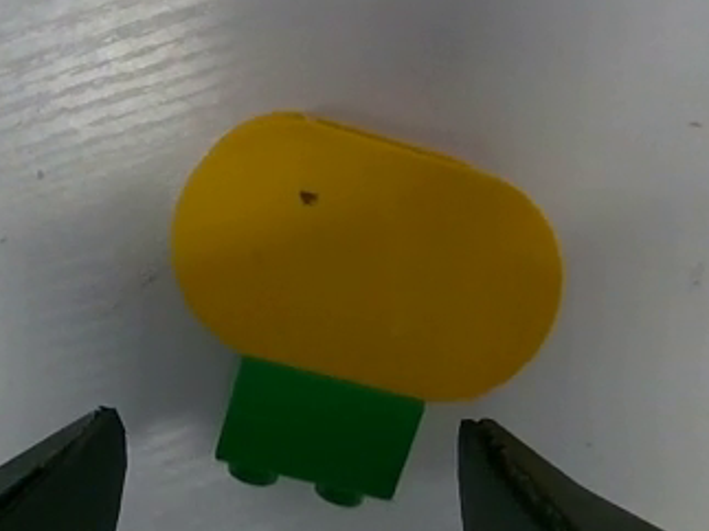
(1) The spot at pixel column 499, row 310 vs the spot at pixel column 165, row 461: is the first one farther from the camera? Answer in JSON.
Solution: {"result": false}
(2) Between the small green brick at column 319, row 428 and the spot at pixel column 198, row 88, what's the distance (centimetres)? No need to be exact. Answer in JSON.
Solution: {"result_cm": 7}
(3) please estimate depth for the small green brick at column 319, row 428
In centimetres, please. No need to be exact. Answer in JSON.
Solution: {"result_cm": 15}
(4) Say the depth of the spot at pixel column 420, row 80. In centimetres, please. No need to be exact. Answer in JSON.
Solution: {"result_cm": 16}
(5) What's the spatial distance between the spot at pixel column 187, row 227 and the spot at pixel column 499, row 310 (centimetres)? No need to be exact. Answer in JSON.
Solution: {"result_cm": 5}
